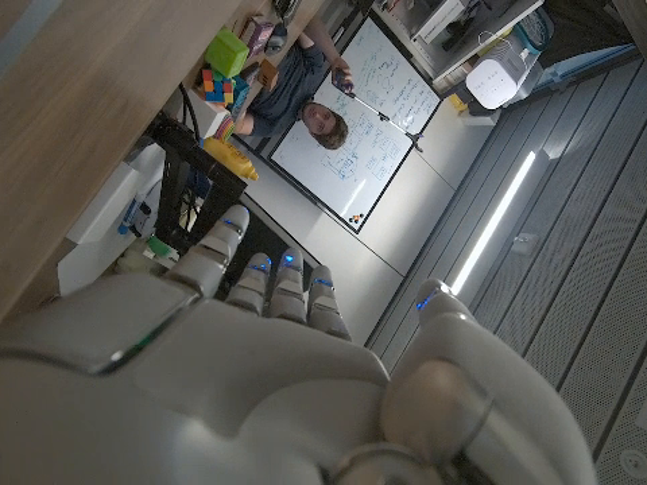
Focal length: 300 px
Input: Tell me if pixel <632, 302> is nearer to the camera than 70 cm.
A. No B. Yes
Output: A. No
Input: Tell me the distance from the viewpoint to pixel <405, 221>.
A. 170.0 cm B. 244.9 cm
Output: B. 244.9 cm
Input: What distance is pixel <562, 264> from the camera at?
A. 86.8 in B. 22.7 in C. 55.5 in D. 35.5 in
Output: C. 55.5 in
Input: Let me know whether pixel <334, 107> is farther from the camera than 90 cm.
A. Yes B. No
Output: A. Yes
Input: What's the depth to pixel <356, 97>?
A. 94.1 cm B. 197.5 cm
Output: B. 197.5 cm
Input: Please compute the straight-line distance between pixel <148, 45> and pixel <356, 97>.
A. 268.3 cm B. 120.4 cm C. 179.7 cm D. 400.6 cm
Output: C. 179.7 cm
